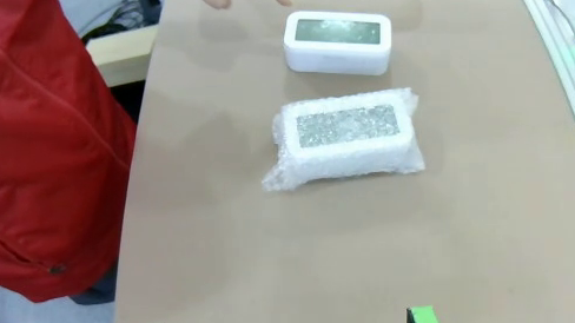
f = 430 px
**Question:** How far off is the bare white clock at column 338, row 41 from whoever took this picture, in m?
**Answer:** ~0.510 metres.

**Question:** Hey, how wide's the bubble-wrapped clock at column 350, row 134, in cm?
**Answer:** ~9.0 centimetres.

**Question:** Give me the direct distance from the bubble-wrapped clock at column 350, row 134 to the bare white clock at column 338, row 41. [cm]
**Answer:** ~14.6 centimetres.

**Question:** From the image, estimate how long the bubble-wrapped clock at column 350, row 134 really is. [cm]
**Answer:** ~14.8 centimetres.

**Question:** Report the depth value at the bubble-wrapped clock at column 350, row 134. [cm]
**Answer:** ~44.8 centimetres.

